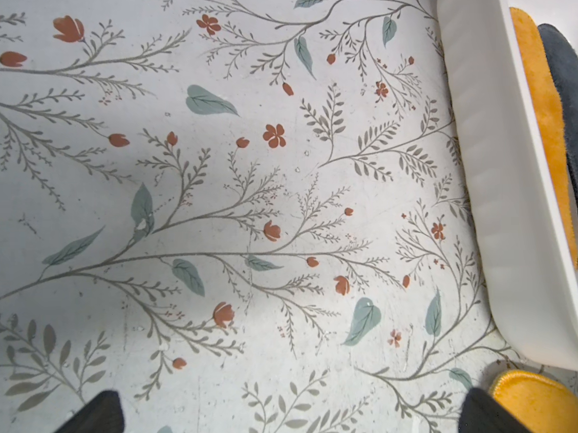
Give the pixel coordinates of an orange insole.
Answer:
(543,118)

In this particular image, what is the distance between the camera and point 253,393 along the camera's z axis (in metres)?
0.185

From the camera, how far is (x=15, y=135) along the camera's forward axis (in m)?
0.169

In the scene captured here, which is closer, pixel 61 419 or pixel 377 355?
pixel 61 419

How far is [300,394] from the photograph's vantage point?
195 mm

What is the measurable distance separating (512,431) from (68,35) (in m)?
0.247

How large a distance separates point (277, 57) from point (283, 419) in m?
0.217

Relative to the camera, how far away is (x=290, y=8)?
26.0 centimetres

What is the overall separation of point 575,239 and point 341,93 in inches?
9.12

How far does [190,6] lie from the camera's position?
0.738 ft

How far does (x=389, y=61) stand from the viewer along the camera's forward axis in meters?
0.290

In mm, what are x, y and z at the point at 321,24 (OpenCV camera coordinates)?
(26, -141, 268)

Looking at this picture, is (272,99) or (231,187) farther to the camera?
(272,99)

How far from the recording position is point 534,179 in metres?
0.219

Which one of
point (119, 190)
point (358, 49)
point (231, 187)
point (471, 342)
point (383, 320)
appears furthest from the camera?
point (358, 49)

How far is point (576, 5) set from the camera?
370 mm

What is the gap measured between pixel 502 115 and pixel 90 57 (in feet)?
0.879

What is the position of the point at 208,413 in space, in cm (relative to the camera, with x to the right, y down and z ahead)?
(-4.1, 9.3, 17.4)
